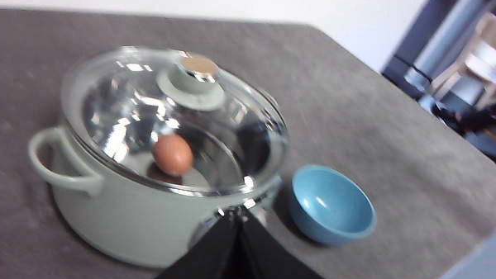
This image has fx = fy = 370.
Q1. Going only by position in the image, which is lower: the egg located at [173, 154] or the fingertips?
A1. The fingertips are lower in the image.

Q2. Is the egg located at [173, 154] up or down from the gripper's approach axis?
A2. Move the gripper down.

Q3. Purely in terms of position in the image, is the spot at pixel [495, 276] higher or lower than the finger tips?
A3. In the image, the spot at pixel [495, 276] appears lower than the finger tips.

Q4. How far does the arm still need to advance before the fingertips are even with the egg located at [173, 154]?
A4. The egg located at [173, 154] is 27.5 centimeters ahead.

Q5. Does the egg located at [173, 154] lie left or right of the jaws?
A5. Left, that's it.

